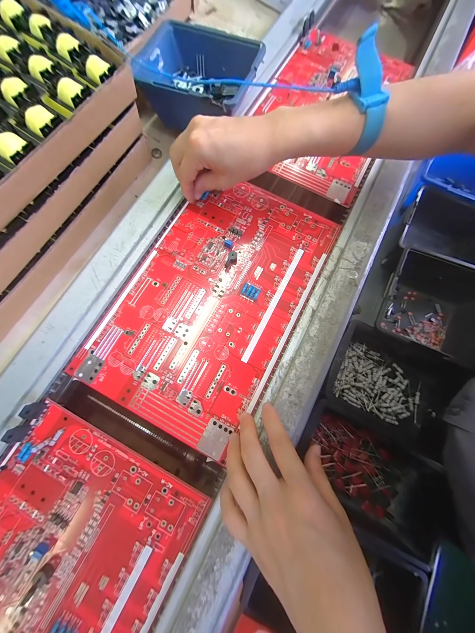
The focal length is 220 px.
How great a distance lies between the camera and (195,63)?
307 millimetres

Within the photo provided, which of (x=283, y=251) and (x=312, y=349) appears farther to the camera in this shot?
(x=283, y=251)

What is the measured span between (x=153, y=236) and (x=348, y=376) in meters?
0.30

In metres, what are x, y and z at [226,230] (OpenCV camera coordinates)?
(-0.015, -0.112, 0.282)

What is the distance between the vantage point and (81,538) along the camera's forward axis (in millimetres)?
199

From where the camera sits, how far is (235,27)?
1.324 feet

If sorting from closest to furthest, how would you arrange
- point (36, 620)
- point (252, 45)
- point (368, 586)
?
point (368, 586) < point (36, 620) < point (252, 45)

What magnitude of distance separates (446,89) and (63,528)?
526mm

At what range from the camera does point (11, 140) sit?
0.586 feet

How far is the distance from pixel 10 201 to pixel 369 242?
375mm

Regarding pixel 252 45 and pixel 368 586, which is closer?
pixel 368 586

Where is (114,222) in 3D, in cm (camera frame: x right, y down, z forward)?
(-16.2, -12.4, 28.8)

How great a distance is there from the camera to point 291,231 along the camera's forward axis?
0.28 metres

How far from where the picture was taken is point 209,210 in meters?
0.29

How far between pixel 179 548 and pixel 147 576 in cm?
3.4

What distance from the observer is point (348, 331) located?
0.813 ft

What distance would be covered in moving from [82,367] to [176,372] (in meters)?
0.10

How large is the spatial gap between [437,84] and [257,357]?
0.30 meters

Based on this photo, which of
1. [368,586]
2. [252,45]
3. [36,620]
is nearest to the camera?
[368,586]

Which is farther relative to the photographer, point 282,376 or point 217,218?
point 217,218

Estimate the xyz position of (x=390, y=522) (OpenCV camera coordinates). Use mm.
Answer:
(168, 227, 240)

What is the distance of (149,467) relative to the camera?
216mm

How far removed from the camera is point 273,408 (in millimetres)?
216
